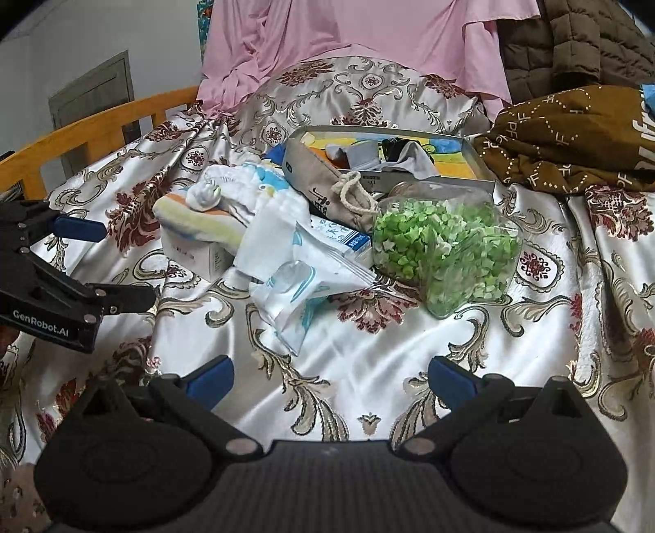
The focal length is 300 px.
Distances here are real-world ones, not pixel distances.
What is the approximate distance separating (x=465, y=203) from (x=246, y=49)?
114.8 cm

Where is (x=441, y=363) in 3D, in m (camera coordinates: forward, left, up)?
(0.115, -0.045, -0.032)

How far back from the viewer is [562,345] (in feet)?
0.56

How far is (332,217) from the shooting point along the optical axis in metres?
0.31

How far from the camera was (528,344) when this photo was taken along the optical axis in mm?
193

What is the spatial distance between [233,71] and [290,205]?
0.92m

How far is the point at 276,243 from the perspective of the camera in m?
0.26

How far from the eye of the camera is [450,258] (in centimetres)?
22.5

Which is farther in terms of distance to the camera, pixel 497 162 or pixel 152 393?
pixel 497 162

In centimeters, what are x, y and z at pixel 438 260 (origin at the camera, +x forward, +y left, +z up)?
(23.0, -8.5, 2.0)

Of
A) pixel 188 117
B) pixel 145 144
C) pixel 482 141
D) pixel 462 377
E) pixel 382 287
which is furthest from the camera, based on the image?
pixel 188 117

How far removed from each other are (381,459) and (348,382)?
14.8cm

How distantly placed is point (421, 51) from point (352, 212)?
93.6 centimetres

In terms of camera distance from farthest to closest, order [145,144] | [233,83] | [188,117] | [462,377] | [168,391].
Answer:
[233,83], [188,117], [145,144], [462,377], [168,391]

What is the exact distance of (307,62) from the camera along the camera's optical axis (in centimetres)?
71.1

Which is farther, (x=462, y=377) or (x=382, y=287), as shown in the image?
(x=382, y=287)

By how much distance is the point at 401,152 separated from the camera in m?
0.39

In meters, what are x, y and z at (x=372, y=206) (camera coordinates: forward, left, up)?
(0.297, -0.041, 0.079)

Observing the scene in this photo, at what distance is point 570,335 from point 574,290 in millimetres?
63

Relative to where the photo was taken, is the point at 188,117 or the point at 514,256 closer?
the point at 514,256

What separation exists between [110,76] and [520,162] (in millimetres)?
1896

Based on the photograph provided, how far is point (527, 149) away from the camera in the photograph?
1.312 ft

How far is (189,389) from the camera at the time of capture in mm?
89
